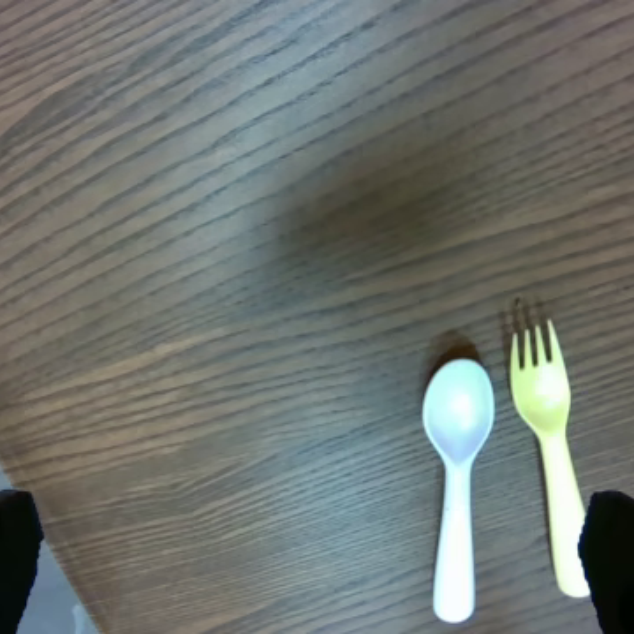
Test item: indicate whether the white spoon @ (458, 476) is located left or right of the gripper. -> Right
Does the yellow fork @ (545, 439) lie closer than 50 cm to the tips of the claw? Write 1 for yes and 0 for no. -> 1
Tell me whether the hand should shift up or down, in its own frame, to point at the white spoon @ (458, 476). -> Down
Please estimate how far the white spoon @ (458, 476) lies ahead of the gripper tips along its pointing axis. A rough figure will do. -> 6 in
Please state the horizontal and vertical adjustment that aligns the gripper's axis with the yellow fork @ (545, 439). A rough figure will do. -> Right by 4 in, down by 4 in
